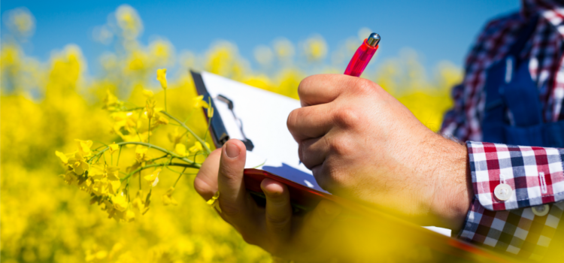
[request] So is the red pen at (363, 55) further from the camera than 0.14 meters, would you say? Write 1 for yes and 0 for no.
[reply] 1
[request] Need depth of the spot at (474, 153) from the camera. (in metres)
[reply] 0.256 meters
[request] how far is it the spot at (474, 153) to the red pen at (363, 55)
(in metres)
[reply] 0.097 meters
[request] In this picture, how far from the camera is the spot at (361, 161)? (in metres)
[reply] 0.246 meters
